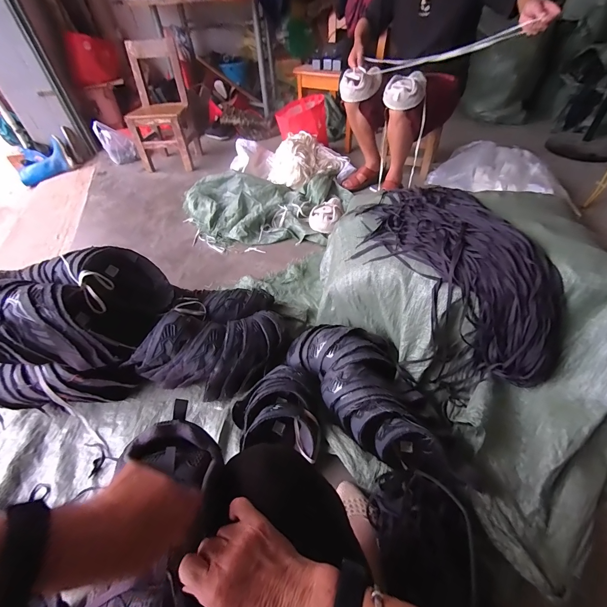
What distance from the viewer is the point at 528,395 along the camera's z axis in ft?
2.622

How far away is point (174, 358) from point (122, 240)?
97.0 centimetres

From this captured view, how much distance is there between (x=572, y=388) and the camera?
728 millimetres

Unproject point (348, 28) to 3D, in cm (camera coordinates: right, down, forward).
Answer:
(28.4, -172.9, 194.9)

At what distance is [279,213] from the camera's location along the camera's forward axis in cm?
145.4

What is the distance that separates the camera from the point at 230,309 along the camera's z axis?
93.3cm

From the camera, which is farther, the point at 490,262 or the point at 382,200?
the point at 382,200

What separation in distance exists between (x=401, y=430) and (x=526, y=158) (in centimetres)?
151.4

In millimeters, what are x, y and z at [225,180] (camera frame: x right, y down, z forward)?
(-431, -685, 1717)

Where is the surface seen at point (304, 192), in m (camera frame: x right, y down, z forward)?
(0.004, -0.607, 1.698)

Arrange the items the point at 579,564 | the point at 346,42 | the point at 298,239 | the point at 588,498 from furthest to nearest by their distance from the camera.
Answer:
the point at 346,42, the point at 298,239, the point at 588,498, the point at 579,564

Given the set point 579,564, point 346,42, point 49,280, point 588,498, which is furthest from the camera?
point 346,42

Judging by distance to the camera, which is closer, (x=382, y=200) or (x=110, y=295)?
(x=110, y=295)

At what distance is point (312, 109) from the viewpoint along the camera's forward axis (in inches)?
73.56

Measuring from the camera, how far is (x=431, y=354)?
78.3 centimetres

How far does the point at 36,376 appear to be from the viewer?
2.521 feet

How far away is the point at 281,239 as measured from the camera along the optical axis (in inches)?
55.57

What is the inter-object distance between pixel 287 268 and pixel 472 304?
27.84 inches

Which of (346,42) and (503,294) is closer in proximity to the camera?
(503,294)

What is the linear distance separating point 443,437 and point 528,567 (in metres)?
0.246

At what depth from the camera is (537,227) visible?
771mm

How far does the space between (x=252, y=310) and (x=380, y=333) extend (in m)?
0.399

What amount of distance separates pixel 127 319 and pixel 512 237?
100.7 centimetres
